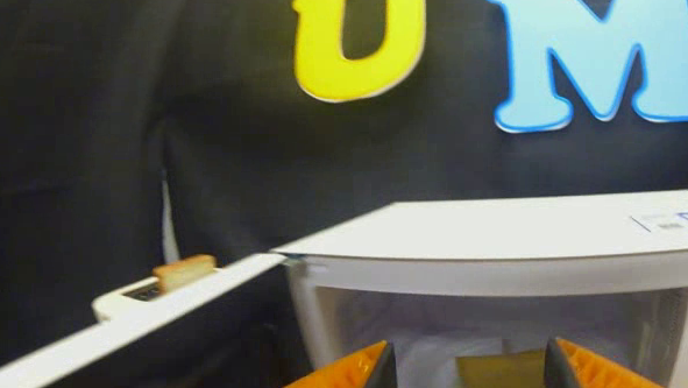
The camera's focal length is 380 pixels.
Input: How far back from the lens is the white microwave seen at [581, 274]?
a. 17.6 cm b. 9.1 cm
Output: a. 17.6 cm
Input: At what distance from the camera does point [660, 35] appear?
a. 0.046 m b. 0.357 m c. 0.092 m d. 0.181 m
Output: b. 0.357 m
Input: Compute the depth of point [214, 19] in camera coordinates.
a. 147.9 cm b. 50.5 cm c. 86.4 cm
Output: c. 86.4 cm
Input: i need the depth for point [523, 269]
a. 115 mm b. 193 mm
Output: b. 193 mm
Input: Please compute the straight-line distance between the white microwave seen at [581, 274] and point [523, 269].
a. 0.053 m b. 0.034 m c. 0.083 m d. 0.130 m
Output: b. 0.034 m
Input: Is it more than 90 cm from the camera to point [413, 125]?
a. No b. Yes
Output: a. No
